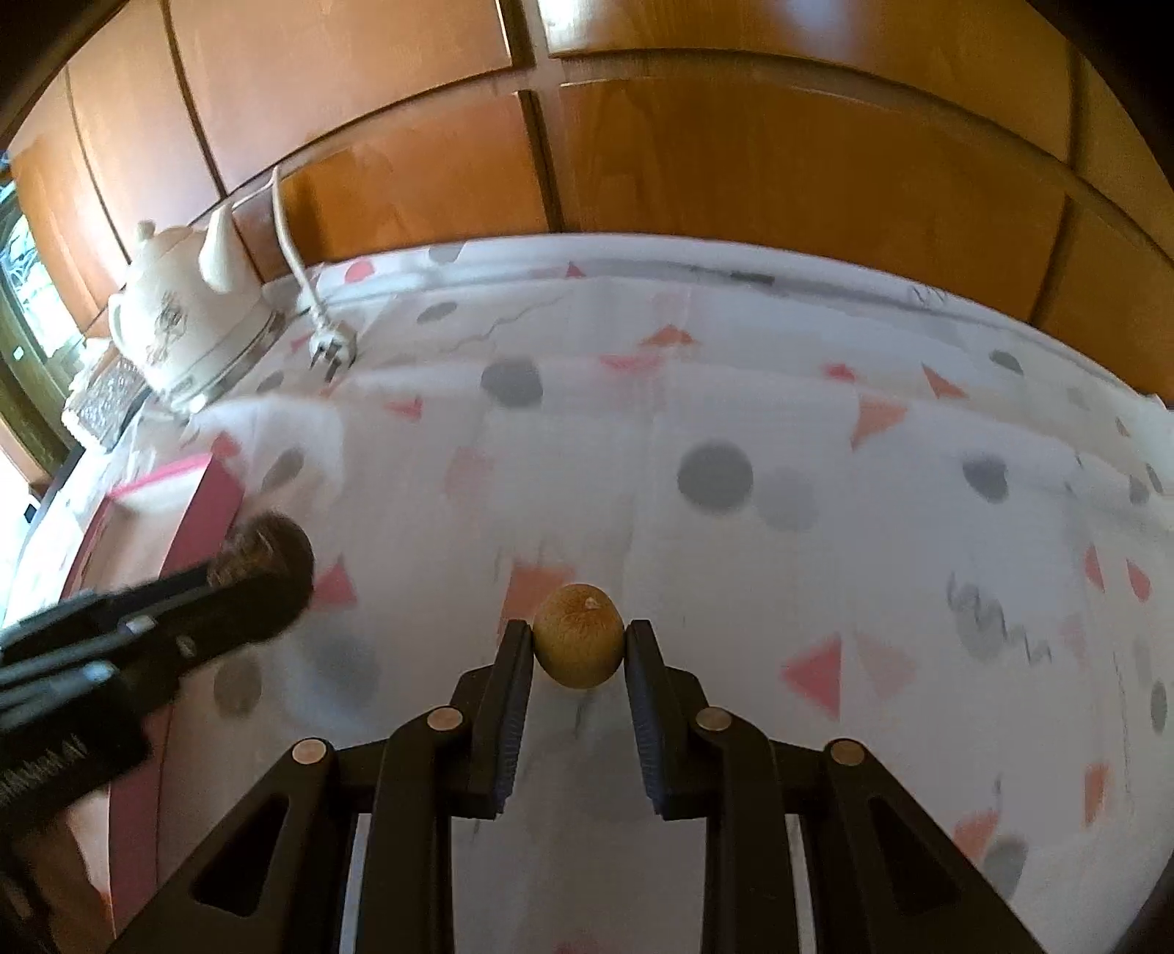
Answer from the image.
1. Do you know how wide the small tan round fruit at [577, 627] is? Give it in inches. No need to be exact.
Somewhere near 1 inch.
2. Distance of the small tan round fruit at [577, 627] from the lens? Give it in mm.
It's roughly 113 millimeters from the lens.
